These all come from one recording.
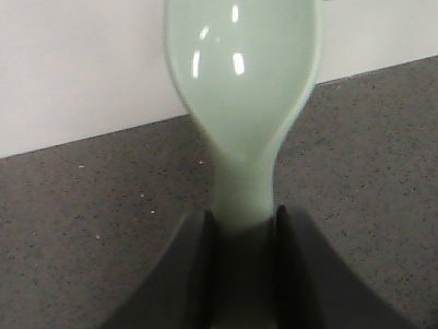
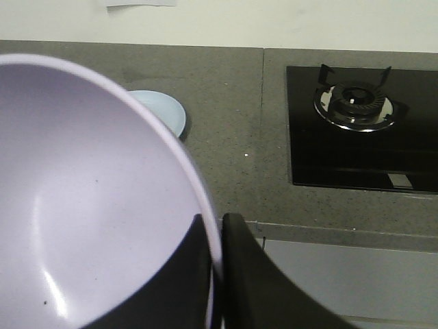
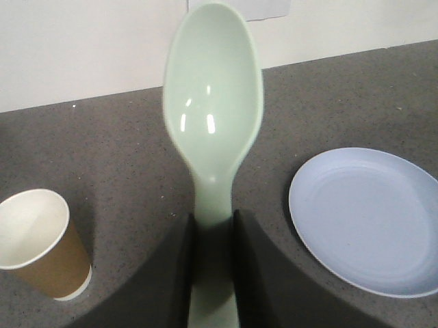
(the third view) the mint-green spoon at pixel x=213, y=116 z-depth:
132 mm
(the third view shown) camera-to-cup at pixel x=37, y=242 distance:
390 mm
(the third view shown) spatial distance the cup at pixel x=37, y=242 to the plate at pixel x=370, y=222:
420 mm
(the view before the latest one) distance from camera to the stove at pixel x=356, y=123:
698 mm
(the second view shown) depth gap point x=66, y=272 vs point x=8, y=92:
26 mm
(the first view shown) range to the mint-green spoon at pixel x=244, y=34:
128 mm
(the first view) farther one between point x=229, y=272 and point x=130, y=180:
Point x=130, y=180
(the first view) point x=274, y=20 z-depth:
128 mm
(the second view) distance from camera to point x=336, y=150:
653 mm
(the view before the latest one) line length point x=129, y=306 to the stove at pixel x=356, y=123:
705 mm
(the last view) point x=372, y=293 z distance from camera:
407 mm
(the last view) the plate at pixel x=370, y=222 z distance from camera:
465 mm
